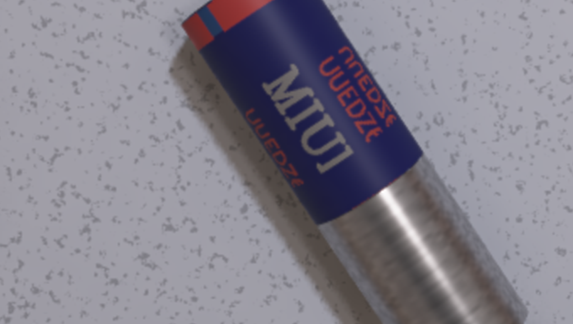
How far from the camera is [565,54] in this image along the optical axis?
20.5 cm

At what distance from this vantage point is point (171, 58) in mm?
206

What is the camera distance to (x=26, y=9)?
20.6cm

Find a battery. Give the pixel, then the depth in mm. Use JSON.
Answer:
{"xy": [358, 171], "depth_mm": 186}

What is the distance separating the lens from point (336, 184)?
187 millimetres

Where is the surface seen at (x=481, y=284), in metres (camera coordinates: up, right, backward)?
(-0.019, 0.030, -0.190)

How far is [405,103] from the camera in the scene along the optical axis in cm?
20.6

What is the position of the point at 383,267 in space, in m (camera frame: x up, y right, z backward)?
(-0.016, 0.015, -0.189)

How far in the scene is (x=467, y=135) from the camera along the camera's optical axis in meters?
0.21

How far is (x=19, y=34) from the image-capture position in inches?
8.11

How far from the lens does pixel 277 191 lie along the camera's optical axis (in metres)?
0.21
